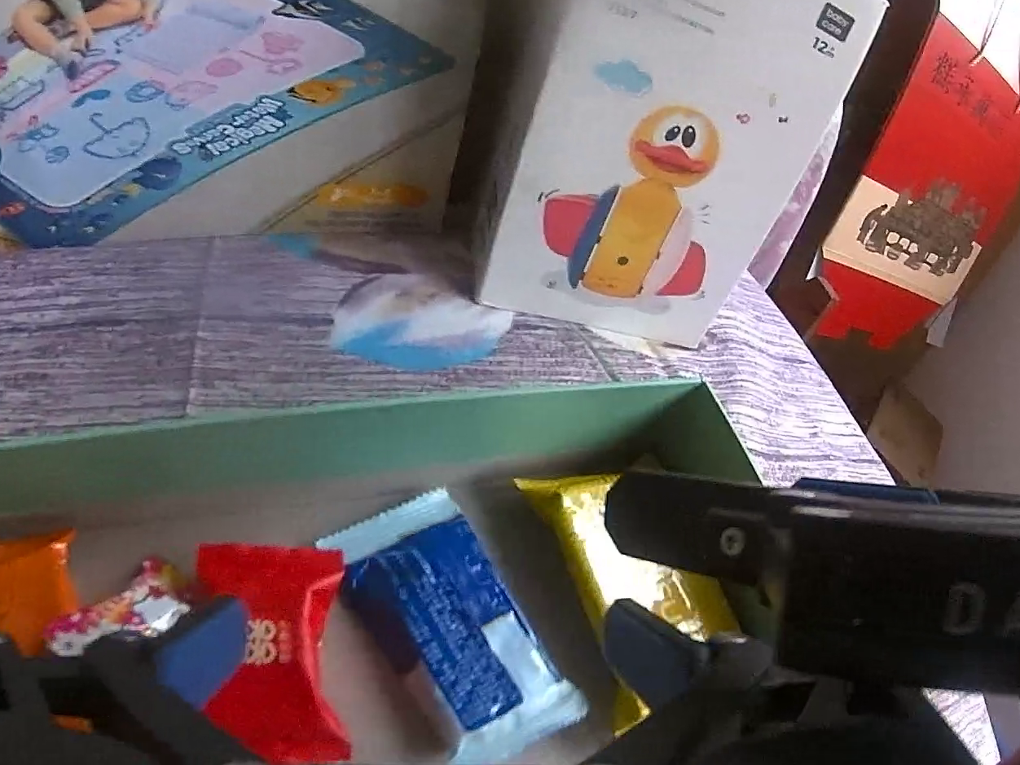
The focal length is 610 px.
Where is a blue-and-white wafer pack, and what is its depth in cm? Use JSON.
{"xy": [423, 586], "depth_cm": 19.6}
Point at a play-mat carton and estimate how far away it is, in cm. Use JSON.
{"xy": [92, 85], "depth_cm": 21.8}
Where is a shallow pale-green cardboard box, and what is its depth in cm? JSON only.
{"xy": [586, 428], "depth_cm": 22.5}
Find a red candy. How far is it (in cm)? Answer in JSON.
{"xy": [274, 707], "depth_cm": 16.3}
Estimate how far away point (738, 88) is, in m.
0.195
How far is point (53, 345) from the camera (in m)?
0.248
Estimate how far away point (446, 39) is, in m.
0.239
